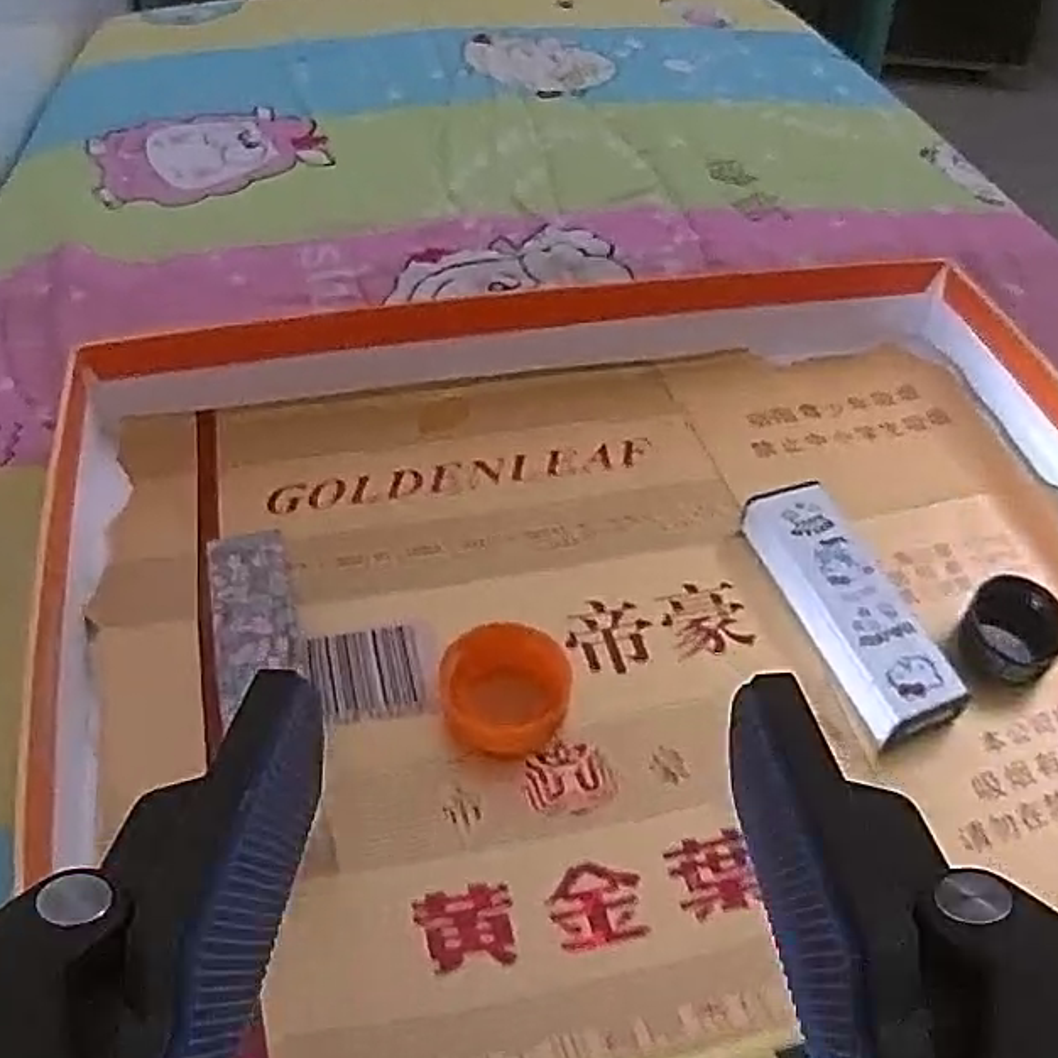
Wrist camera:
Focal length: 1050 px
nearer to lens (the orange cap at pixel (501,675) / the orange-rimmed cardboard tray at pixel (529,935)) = orange-rimmed cardboard tray
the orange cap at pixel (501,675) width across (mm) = 30
